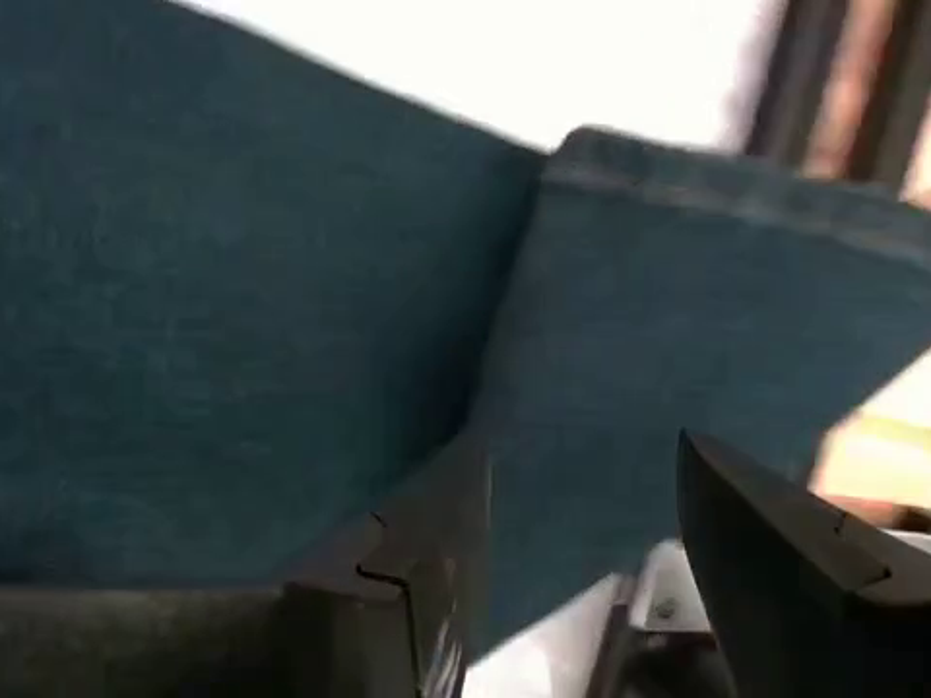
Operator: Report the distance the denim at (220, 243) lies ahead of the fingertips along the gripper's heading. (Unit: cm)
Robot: 8.4 cm.
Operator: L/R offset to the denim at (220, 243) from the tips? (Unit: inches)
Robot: Left by 3.8 in.
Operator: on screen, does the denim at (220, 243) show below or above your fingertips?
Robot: Above.
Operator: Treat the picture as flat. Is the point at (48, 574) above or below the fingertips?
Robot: Below.
